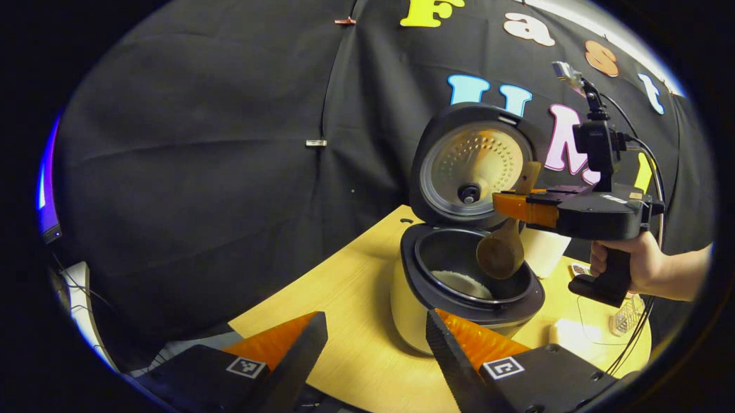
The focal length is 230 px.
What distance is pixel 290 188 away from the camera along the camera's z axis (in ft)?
2.784

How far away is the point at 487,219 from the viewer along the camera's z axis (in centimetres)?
38.9

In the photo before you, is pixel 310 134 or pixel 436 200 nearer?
pixel 436 200

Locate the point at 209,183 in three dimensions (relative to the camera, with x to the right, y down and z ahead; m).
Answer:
(-0.469, -0.080, 0.547)

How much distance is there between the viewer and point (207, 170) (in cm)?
52.7

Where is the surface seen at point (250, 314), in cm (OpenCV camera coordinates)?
(-20.7, 21.1, 31.0)

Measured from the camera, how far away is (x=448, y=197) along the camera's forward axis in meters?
0.388

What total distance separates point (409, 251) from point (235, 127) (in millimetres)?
629

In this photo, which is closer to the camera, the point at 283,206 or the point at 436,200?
the point at 436,200

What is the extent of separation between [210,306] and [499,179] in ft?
3.224

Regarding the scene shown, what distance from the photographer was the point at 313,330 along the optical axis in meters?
0.114

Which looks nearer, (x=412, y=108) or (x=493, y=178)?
(x=493, y=178)

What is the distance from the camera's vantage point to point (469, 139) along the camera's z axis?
30.8 cm

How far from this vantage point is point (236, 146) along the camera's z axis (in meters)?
0.589

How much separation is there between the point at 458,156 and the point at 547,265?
46.9 centimetres

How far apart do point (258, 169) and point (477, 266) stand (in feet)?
2.356

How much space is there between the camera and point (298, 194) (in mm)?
892

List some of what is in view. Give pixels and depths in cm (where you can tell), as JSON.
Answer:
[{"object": "brown wooden spoon", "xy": [501, 251]}, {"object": "open cream-bodied rice cooker", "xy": [465, 286], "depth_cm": 38.8}]
